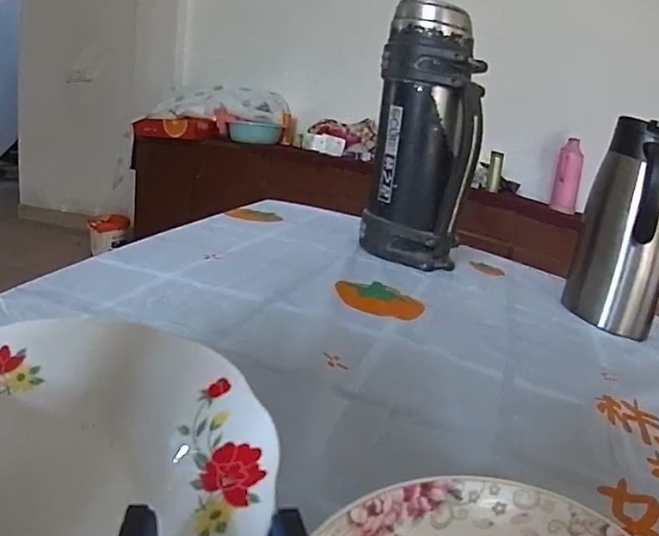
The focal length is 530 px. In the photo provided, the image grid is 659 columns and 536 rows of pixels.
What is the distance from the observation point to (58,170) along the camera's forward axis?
137.47 inches

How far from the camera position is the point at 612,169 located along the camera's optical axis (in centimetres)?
57.5

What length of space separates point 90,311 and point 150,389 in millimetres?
230

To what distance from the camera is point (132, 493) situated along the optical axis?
153 mm

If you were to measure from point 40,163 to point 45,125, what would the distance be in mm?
305

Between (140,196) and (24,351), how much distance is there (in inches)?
109.00

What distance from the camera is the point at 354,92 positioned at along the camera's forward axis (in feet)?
8.931

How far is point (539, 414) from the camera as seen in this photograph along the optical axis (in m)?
0.345

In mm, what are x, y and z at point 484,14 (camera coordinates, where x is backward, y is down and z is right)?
(-2376, -1300, 832)

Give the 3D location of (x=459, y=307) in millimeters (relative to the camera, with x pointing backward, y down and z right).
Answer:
(-528, 35, 133)

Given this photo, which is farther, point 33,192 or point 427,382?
point 33,192

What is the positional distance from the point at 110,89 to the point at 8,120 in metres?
3.056

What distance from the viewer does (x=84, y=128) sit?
3.325 m

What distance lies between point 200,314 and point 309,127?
2592 mm

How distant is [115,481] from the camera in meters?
0.157

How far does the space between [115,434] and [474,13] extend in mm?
2749

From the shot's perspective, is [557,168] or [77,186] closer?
[557,168]

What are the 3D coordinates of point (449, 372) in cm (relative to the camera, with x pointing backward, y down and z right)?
(-37.9, 7.3, 9.0)

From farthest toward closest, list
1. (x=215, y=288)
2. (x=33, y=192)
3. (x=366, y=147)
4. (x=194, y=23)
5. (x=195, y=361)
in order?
(x=33, y=192), (x=194, y=23), (x=366, y=147), (x=215, y=288), (x=195, y=361)

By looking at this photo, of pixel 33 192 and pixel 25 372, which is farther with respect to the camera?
pixel 33 192

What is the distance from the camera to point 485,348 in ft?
1.434

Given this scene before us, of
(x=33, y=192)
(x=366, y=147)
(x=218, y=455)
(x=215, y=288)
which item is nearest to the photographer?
(x=218, y=455)

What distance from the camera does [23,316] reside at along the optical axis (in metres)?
0.354
